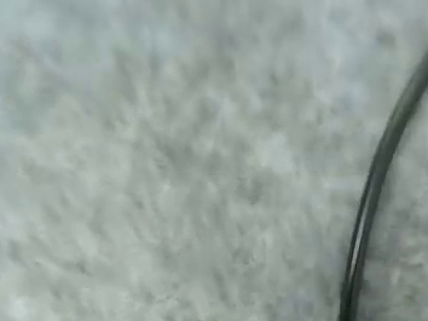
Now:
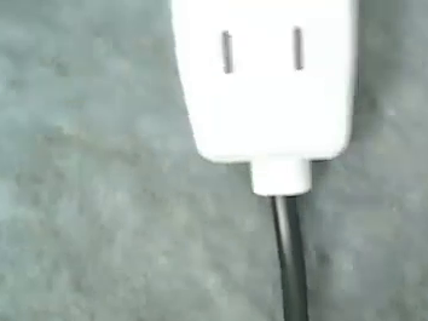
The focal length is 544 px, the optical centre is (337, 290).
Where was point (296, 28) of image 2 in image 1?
out of view
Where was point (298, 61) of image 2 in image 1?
out of view
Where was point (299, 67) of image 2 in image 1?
out of view
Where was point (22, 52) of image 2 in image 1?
out of view
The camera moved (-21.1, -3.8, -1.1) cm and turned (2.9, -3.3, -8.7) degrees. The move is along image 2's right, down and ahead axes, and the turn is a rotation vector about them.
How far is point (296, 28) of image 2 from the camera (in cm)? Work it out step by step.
In image 1: out of view, so can't triangulate
Depth by eye ~ 8.8 cm
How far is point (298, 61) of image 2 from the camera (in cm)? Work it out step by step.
In image 1: out of view, so can't triangulate
Depth by eye ~ 9.0 cm
